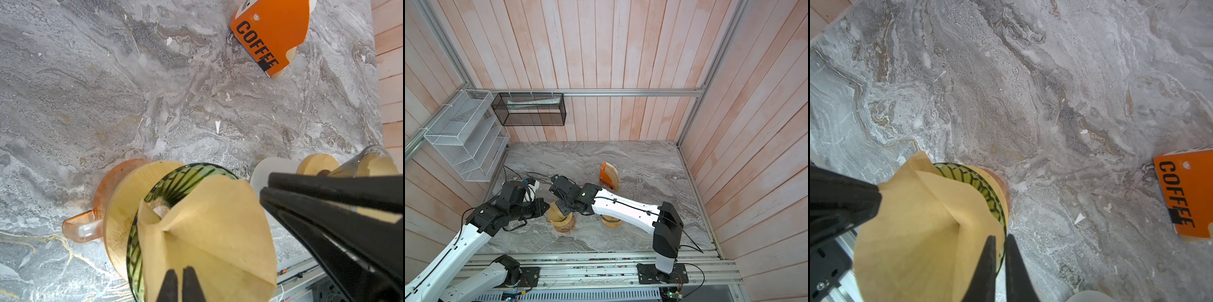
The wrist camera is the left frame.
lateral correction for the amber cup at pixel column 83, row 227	Left
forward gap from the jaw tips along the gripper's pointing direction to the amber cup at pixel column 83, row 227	3.0 inches
